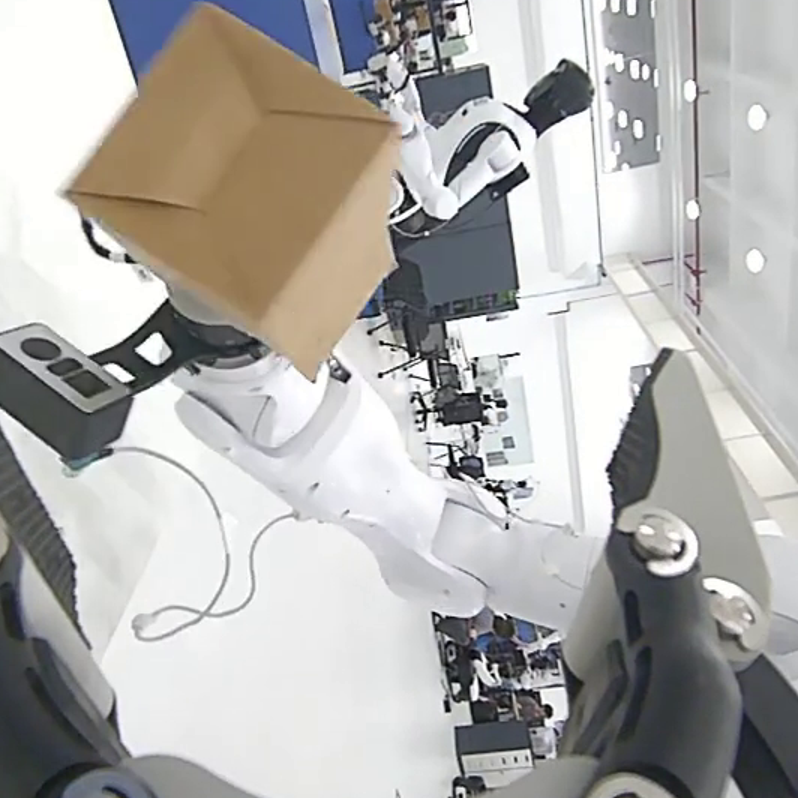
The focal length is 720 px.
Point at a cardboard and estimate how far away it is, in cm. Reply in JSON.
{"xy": [246, 174], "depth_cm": 23.4}
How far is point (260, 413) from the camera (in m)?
0.435
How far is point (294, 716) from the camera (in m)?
3.076
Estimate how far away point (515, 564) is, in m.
0.563
